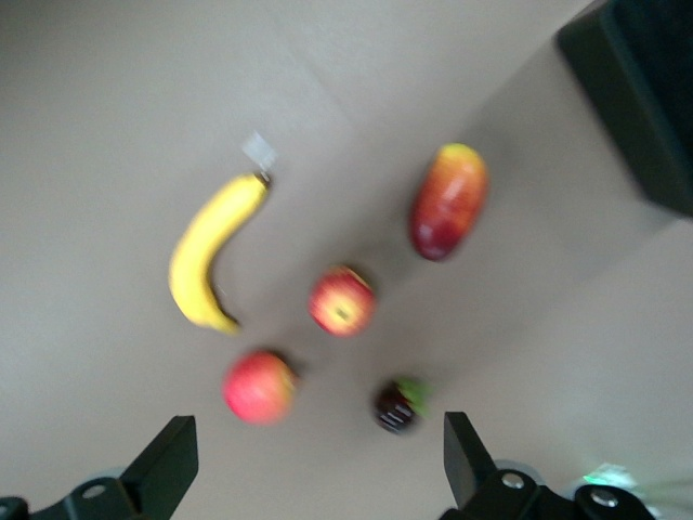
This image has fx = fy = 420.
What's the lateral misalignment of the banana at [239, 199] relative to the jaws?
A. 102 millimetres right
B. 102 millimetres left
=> B. 102 millimetres left
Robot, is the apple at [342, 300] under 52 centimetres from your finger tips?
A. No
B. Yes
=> B. Yes
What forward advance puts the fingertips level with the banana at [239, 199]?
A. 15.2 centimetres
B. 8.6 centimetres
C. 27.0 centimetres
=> C. 27.0 centimetres
